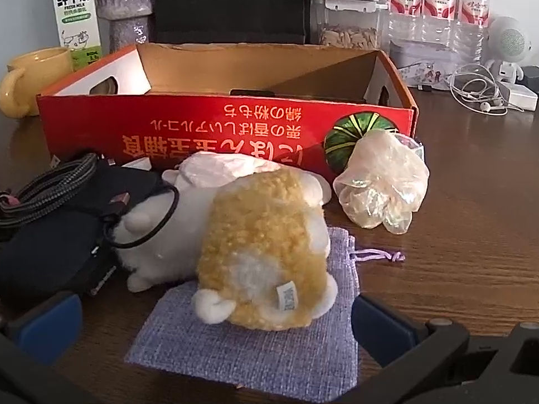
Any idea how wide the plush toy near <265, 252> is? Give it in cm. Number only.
5.4
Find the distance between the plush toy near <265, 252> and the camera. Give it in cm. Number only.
15.4
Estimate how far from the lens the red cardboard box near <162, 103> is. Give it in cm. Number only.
32.1
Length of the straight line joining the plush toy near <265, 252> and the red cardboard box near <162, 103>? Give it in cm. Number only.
20.2
